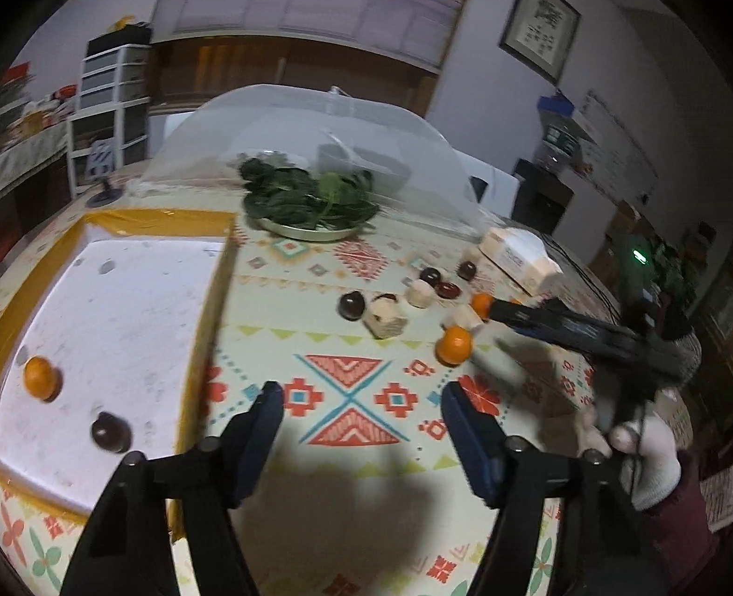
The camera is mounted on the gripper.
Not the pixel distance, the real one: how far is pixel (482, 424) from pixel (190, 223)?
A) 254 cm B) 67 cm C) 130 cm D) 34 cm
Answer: D) 34 cm
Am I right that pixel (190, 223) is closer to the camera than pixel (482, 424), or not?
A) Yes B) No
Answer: B) No
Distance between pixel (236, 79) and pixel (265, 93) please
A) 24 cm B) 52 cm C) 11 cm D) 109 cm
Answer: D) 109 cm
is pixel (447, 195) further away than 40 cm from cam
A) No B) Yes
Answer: B) Yes
